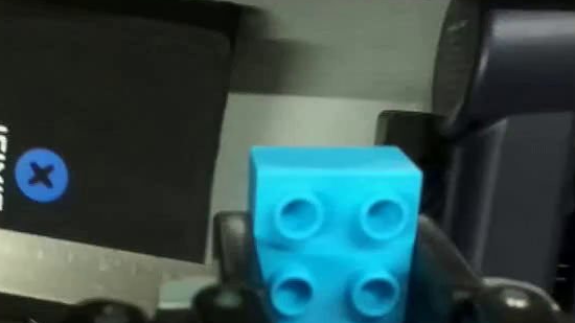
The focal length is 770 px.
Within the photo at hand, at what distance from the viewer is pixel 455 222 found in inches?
12.59

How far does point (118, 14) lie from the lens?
316 millimetres

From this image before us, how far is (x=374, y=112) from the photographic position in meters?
0.36

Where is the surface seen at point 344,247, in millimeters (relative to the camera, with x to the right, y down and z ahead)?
(11, 17, 154)

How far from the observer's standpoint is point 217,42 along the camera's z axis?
321mm

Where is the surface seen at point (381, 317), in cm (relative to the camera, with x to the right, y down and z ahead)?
(1.9, 3.2, 15.6)

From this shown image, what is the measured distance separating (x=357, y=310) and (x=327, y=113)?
0.708 feet

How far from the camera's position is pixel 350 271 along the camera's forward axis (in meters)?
0.15

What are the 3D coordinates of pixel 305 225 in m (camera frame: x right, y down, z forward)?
(0.003, 0.013, 0.152)

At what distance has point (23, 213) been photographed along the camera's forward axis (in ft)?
1.04

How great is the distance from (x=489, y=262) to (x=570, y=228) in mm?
38

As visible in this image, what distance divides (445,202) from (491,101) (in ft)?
0.15

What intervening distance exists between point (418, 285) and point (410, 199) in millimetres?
17

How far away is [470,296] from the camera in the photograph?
13.5 centimetres

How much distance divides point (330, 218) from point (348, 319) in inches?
0.83

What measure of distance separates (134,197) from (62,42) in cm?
7.1

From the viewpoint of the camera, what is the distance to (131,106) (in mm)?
320

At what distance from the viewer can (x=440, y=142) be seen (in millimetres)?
337
